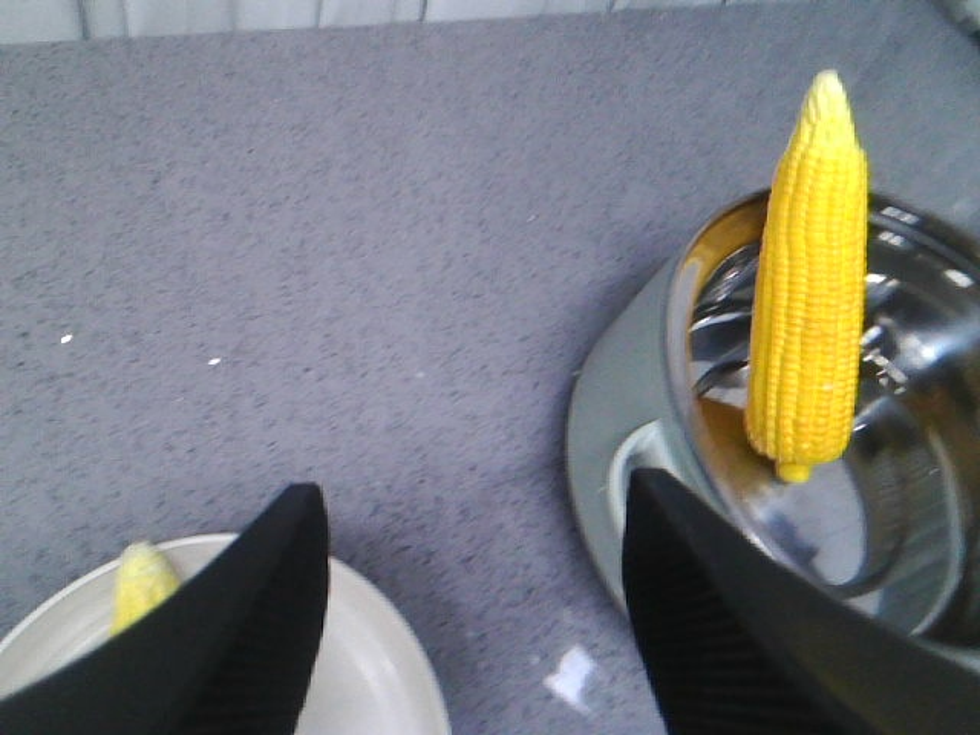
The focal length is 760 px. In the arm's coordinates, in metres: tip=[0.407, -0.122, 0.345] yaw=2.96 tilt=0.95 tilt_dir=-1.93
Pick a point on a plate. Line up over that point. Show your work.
Plate: pixel (372, 685)
Going straight down, the gripper lands at: (324, 698)
Offset right in the image ≈ 0.020 m
Offset up in the image ≈ 0.006 m
Image right, in the arm's axes = (cos(yaw), sin(yaw)) = (cos(2.96), sin(2.96)) = (-0.984, 0.181)
Image up, in the arm's axes = (-sin(yaw), cos(yaw)) = (-0.181, -0.984)
Move = offset right × image right + offset up × image up = 0.020 × (-0.984, 0.181) + 0.006 × (-0.181, -0.984) = (-0.021, -0.002) m
New position = tip + move = (0.407, -0.122) + (-0.021, -0.002) = (0.386, -0.124) m
Distance to move = √((-0.021)² + (-0.002)²) = 0.021 m
Lined up to begin with (within 0.02 m)? 0.021 ≥ 0.02, so no
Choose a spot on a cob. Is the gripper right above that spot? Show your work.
Cob: pixel (807, 314)
Going straight down, the gripper lands at: (324, 698)
Offset right in the image ≈ 0.184 m
Offset up in the image ≈ 0.145 m
Image right, in the arm's axes = (cos(yaw), sin(yaw)) = (cos(2.96), sin(2.96)) = (-0.984, 0.181)
Image up, in the arm's axes = (-sin(yaw), cos(yaw)) = (-0.181, -0.984)
Move = offset right × image right + offset up × image up = 0.184 × (-0.984, 0.181) + 0.145 × (-0.181, -0.984) = (-0.207, -0.109) m
New position = tip + move = (0.407, -0.122) + (-0.207, -0.109) = (0.200, -0.231) m
Distance to move = √((-0.207)² + (-0.109)²) = 0.234 m
Lined up (within 0.02 m)? 0.234 ≥ 0.02, so no
